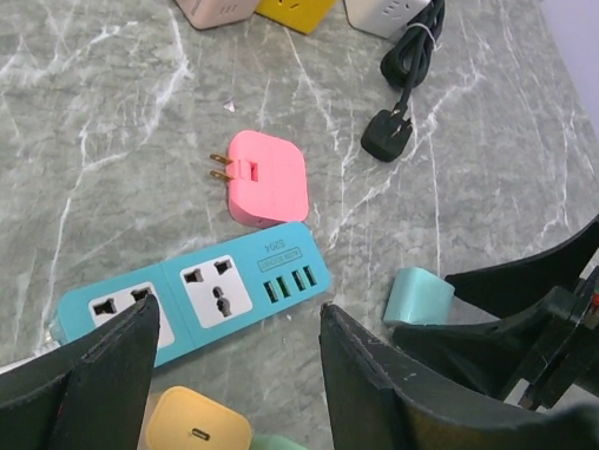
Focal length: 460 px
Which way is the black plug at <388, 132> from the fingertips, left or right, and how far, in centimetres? 11.2 centimetres to the right
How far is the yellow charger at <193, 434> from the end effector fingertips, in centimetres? 6.2 centimetres
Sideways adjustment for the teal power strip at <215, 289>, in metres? 0.018 metres to the left
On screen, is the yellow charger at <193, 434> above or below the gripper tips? below
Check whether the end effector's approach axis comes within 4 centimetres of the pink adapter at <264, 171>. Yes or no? no
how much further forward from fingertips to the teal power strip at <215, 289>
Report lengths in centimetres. 6.7 centimetres
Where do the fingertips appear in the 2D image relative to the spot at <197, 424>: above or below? above
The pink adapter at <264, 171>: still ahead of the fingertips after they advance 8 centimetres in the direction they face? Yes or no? yes
